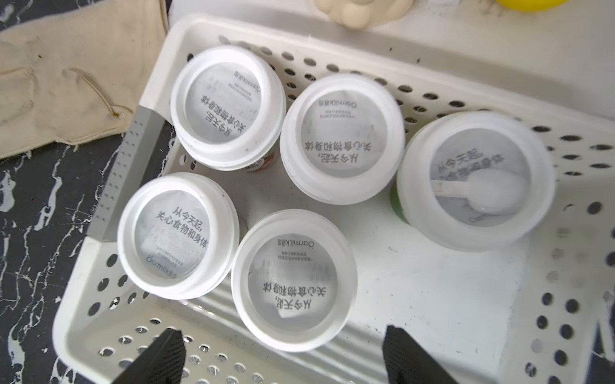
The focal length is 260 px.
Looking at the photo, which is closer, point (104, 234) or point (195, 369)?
point (104, 234)

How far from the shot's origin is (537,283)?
0.20 meters

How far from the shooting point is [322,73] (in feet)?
0.56

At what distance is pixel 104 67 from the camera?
0.794 feet

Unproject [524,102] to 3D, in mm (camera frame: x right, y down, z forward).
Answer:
(110, -43, 144)

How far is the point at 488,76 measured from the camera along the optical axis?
21.6 cm

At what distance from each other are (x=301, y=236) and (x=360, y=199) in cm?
3.9

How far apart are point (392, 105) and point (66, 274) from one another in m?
0.30

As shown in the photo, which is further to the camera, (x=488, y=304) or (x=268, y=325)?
(x=488, y=304)

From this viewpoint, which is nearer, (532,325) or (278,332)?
(278,332)

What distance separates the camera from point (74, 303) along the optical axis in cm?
13.7

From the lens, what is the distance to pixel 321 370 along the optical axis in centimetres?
20.4

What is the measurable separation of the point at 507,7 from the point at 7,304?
19.72 inches

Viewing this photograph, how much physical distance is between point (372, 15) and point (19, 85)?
0.34 meters

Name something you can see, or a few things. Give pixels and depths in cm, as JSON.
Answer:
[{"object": "beige glove", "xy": [46, 88], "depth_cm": 23.7}, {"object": "white perforated basket", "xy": [205, 376], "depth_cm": 16.2}]

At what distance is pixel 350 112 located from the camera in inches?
6.11

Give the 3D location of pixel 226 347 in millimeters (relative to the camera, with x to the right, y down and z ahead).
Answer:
(-65, 115, 198)

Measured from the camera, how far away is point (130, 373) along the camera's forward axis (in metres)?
0.07
